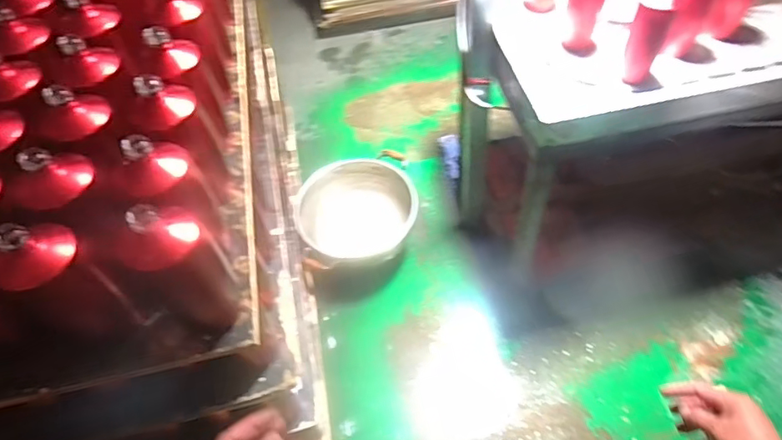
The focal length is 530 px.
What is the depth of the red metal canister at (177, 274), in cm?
59.4
